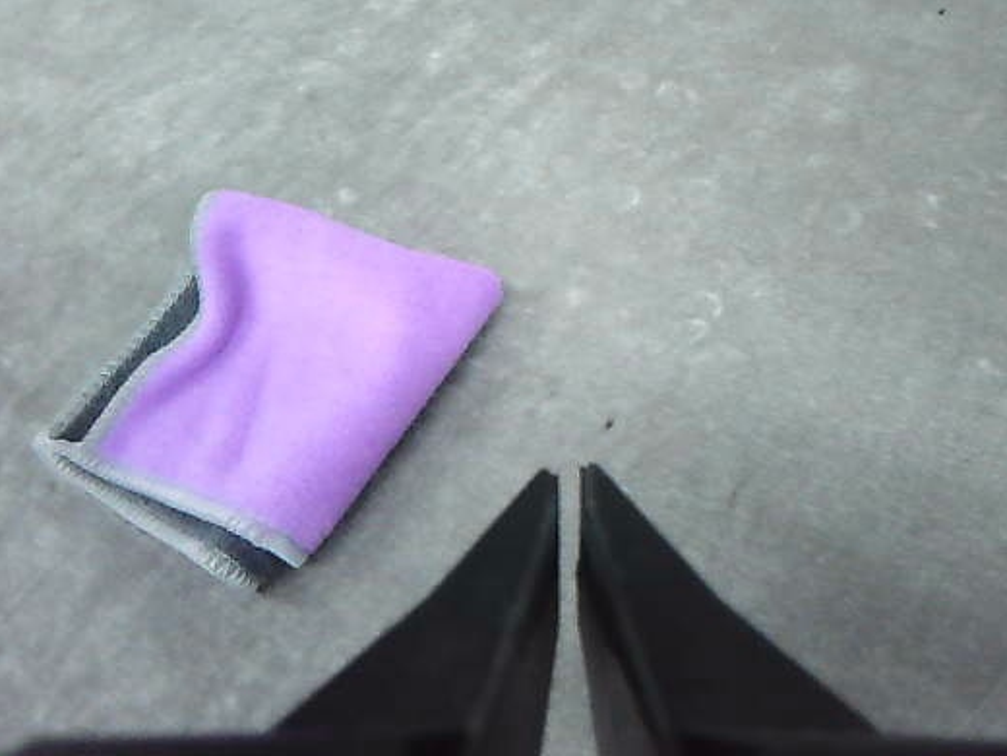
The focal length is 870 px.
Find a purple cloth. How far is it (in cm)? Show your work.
Position in the image: (254, 425)
Edge pixels: (178, 510), (363, 233)
Apparent size = sqrt((363 - 178)**2 + (510 - 233)**2) = 333 px
Physical size ~ 11.3 cm
Distance from the camera = focal length * physical size / apparent size = 870 * 11.3 / 333 = 29.5 cm
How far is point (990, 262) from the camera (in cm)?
30.0
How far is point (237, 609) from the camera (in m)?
0.278
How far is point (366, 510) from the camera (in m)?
0.289
